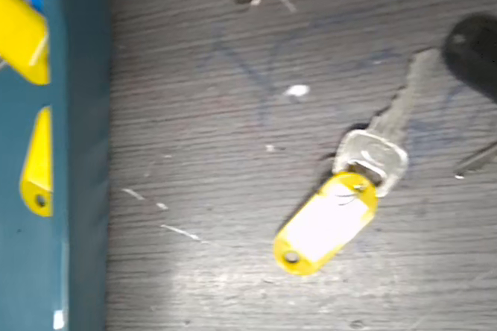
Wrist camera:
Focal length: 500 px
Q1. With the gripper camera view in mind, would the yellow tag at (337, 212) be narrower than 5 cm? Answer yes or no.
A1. Yes.

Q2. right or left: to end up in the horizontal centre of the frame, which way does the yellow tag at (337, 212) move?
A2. Left.

